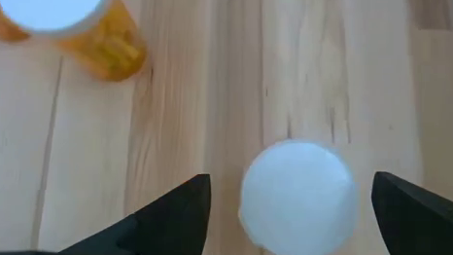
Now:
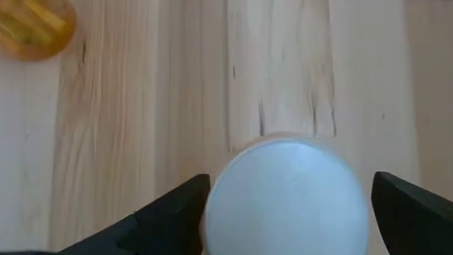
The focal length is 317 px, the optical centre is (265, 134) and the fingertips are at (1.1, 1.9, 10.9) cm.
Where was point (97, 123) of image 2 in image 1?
[161, 130]
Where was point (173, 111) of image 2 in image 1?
[219, 121]
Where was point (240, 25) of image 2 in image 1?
[272, 55]
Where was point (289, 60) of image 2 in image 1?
[311, 81]
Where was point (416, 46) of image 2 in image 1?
[420, 69]
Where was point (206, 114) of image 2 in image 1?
[245, 123]
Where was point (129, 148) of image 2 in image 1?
[185, 150]
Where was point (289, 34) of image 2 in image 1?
[311, 61]
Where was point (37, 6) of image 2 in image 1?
[122, 42]
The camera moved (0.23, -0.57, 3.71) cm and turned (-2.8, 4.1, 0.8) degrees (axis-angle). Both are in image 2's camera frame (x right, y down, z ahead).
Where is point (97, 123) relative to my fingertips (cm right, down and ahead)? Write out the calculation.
Same point in image 1: (161, 130)
Lens distortion: small
Without the rotation = (161, 130) rotated by (2.8, -4.1, -0.8) degrees = (135, 116)
Disparity in x = 135 − 97 = 38 px
Pixels from centre = 135 − 265 = -130 px
Depth = (focal length × move right − pixels from centre × move ahead) ÷ disparity = (317 × 0.23 − (-130) × 3.71) ÷ 38 = (72.91 − (-482.3)) ÷ 38 = 555.21 ÷ 38 = 14.6 cm
Right of the camera = (x − centre x) × depth ÷ focal length = (97 − 265) × 14.6 ÷ 317 = -7.7 cm
Down from the camera = (y − centre y) × depth ÷ focal length = (123 − 134) × 14.6 ÷ 317 = -0.5 cm
From the fingertips = (right, down, depth) − fingertips = (-7.7, -0.5, 14.6) − (1.1, 1.9, 10.9) = (-8.8, -2.4, 3.7) cm
Would the fingertips close on that exact spot? no
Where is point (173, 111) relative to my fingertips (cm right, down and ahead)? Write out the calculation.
Same point in image 1: (219, 121)
Lens distortion: small
Without the rotation = (219, 121) rotated by (2.8, -4.1, -0.8) degrees = (195, 106)
Disparity in x = 195 − 173 = 22 px
Pixels from centre = 195 − 265 = -70 px
Depth = (focal length × move right − pixels from centre × move ahead) ÷ disparity = (317 × 0.23 − (-70) × 3.71) ÷ 22 = (72.91 − (-259.7)) ÷ 22 = 332.61 ÷ 22 = 15.1 cm
Right of the camera = (x − centre x) × depth ÷ focal length = (173 − 265) × 15.1 ÷ 317 = -4.4 cm
Down from the camera = (y − centre y) × depth ÷ focal length = (111 − 134) × 15.1 ÷ 317 = -1.1 cm
From the fingertips = (right, down, depth) − fingertips = (-4.4, -1.1, 15.1) − (1.1, 1.9, 10.9) = (-5.5, -3.0, 4.2) cm
Would the fingertips close on that exact spot? no
